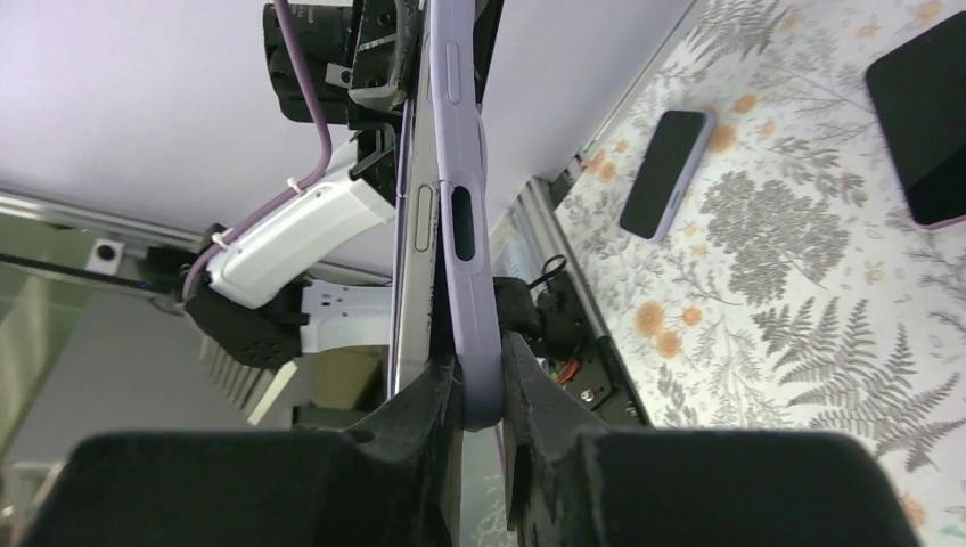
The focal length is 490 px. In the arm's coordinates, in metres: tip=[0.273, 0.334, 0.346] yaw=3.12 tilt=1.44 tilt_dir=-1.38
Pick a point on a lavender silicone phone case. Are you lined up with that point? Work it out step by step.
Lavender silicone phone case: pixel (460, 153)
Spot straight below the gripper: (945, 429)
Error right in the picture ≈ 0.034 m (measured parallel to the ground, though from here the point appears left of the landing spot)
Error up in the picture ≈ 0.034 m
Picture right, in the arm's axes = (cos(yaw), sin(yaw)) = (cos(3.12), sin(3.12)) = (-1.000, 0.022)
Picture up, in the arm's axes = (-sin(yaw), cos(yaw)) = (-0.022, -1.000)
Move = error right × picture right + error up × picture up = 0.034 × (-1.000, 0.022) + 0.034 × (-0.022, -1.000) = (-0.035, -0.033) m
Target = tip + move = (0.273, 0.334) + (-0.035, -0.033) = (0.238, 0.301) m
Distance to move = √((-0.035)² + (-0.033)²) = 0.048 m
Lined up (within 0.02 m)? 0.048 ≥ 0.02, so no
